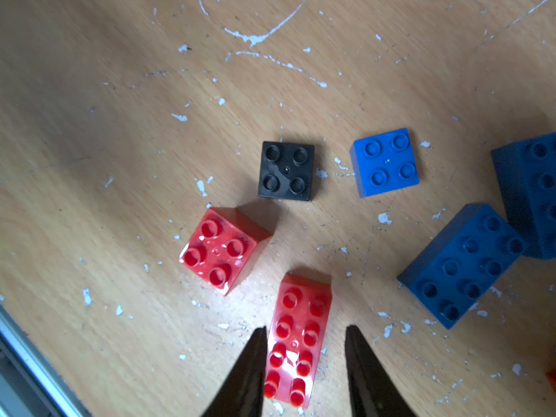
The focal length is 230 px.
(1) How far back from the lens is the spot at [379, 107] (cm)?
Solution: about 15 centimeters
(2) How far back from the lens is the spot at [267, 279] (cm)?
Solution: about 16 centimeters
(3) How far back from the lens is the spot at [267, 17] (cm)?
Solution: about 16 centimeters
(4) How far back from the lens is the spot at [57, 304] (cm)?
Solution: about 18 centimeters
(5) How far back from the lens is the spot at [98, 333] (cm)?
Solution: about 18 centimeters
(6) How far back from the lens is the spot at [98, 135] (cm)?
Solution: about 18 centimeters
